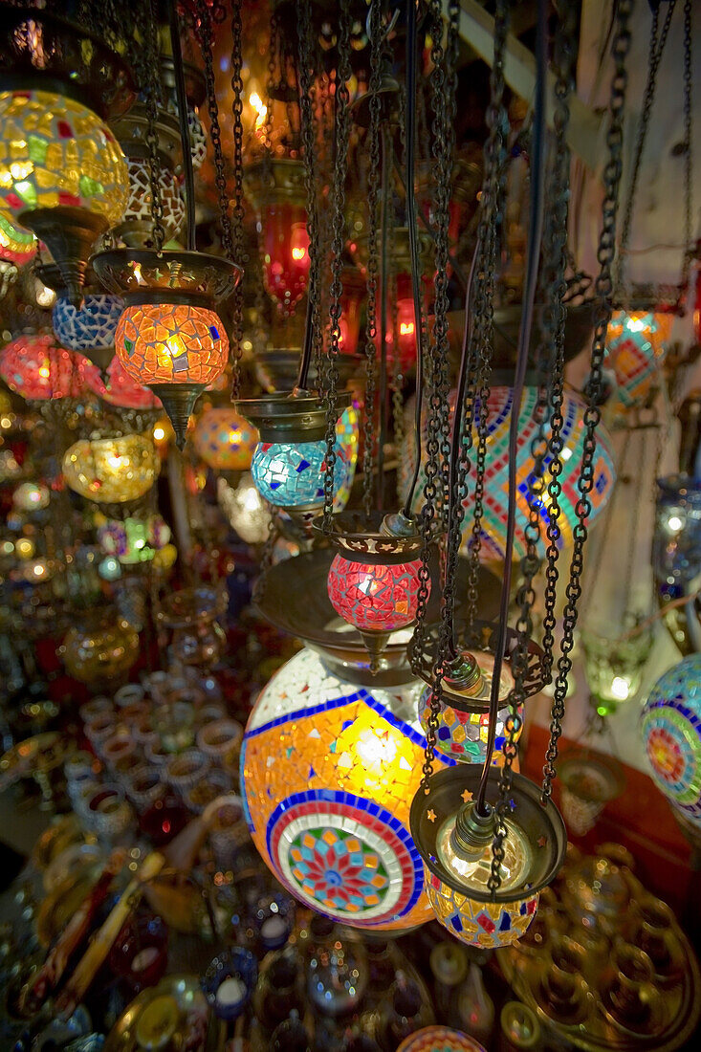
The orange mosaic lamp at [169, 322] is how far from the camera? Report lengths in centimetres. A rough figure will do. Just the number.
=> 65
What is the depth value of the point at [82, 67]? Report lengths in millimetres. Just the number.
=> 645
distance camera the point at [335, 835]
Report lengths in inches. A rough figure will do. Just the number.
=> 30
